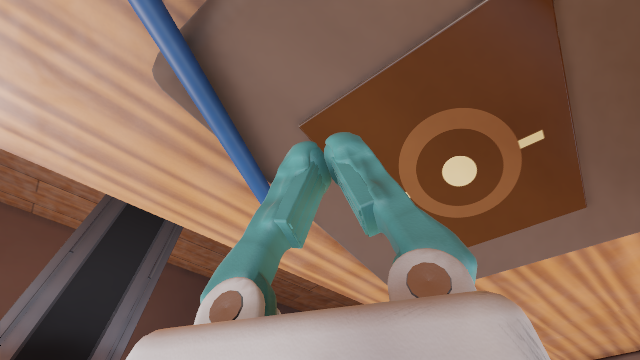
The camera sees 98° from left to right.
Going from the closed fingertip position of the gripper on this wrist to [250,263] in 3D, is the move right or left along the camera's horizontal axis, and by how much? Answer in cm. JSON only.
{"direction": "left", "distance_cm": 2.4}

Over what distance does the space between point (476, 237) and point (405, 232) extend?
0.220 m

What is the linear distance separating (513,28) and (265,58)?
0.424ft

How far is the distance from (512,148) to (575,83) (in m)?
0.048

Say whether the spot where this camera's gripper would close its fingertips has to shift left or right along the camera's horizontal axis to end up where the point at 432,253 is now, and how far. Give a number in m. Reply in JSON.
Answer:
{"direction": "right", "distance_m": 0.023}

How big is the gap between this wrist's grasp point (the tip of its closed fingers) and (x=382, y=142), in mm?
77

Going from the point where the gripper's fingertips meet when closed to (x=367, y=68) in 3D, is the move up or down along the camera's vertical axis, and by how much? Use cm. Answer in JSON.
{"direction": "up", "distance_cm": 5.3}

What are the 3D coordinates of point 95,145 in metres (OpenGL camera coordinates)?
(-0.191, 0.029, -0.239)

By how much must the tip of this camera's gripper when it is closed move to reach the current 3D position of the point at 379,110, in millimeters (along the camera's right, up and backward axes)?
(33, 32, -50)

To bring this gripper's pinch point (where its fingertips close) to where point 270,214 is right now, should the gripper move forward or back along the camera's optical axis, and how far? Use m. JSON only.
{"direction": "back", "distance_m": 0.029}

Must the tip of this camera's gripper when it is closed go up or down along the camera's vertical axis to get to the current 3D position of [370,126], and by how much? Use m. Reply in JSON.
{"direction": "up", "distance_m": 0.024}

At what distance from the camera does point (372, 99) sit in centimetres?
16.8

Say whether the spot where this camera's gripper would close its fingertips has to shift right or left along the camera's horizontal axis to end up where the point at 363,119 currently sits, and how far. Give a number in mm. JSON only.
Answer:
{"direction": "right", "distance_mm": 24}

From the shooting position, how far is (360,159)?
101 millimetres

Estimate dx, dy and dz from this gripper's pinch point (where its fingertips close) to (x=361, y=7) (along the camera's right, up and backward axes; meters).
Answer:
(0.017, 0.075, -0.016)

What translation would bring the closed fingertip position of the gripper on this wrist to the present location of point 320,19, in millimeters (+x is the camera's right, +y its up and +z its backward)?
(-3, 71, -20)

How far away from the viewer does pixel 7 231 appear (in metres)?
1.340

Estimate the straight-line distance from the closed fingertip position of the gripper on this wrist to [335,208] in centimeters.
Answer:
11.9

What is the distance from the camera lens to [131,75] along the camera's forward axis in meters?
0.198

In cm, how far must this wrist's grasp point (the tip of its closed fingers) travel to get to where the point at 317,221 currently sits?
13.6
